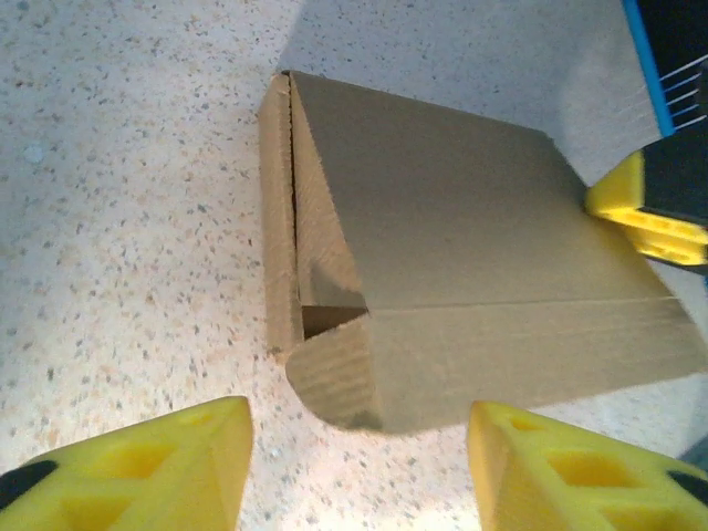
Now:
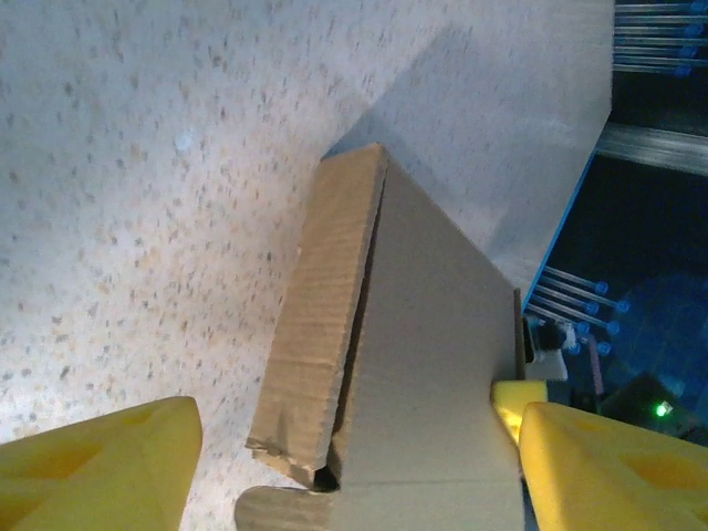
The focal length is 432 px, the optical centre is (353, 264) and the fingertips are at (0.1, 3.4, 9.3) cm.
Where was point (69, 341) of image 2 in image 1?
[36, 346]
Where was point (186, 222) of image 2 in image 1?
[84, 213]
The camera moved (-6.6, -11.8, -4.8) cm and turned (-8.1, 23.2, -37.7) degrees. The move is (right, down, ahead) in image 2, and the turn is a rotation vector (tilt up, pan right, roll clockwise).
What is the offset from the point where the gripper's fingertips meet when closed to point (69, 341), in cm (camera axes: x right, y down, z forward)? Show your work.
Match in image 1: (36, 346)
Lens distortion: small
With the camera's turn undone = (36, 346) rotated by (8.1, -23.2, 37.7) degrees = (-326, -102)
Disparity in y = -102 − 341 = -443 px
Pixels from centre = -102 − 264 = -366 px
Depth = (focal length × move down − pixels from centre × move ahead) ÷ disparity = (432 × (-11.8) − (-366) × (-4.8)) ÷ (-443) = (-5097.6 − 1756.8) ÷ (-443) = -6854.4 ÷ (-443) = 15.5 cm
Right of the camera ≈ -10.4 cm
Down from the camera ≈ 2.8 cm
From the fingertips = (right, down, depth) − fingertips = (-10.4, 2.8, 15.5) − (0.1, 3.4, 9.3) = (-10.5, -0.6, 6.2) cm
Is that point where the fingertips would close? no
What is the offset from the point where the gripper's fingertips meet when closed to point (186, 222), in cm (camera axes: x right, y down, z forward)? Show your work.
Match in image 1: (84, 213)
Lens distortion: small
With the camera's turn undone = (84, 213) rotated by (8.1, -23.2, 37.7) degrees = (-102, -194)
Disparity in y = -194 − 222 = -416 px
Pixels from centre = -194 − 264 = -458 px
Depth = (focal length × move down − pixels from centre × move ahead) ÷ disparity = (432 × (-11.8) − (-458) × (-4.8)) ÷ (-416) = (-5097.6 − 2198.4) ÷ (-416) = -7296 ÷ (-416) = 17.5 cm
Right of the camera = (x − centre x) × depth ÷ focal length = (186 − 353) × 17.5 ÷ 432 = -6.8 cm
Down from the camera = (y − centre y) × depth ÷ focal length = (222 − 264) × 17.5 ÷ 432 = -1.7 cm
From the fingertips = (right, down, depth) − fingertips = (-6.8, -1.7, 17.5) − (0.1, 3.4, 9.3) = (-6.9, -5.1, 8.2) cm
Is that point where the fingertips would close? no
